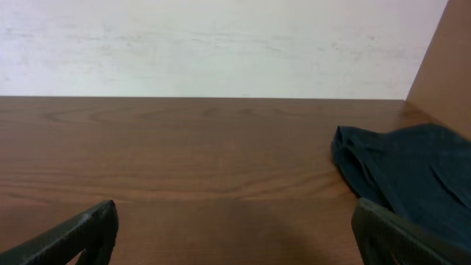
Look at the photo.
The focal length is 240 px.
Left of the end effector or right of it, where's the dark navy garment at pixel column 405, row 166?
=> right
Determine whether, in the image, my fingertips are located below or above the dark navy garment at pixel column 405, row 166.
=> below
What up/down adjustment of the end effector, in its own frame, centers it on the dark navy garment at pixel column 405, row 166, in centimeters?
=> down by 12.8 centimeters
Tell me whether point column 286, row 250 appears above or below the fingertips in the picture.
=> below
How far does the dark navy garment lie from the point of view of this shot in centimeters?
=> 36.1 centimeters
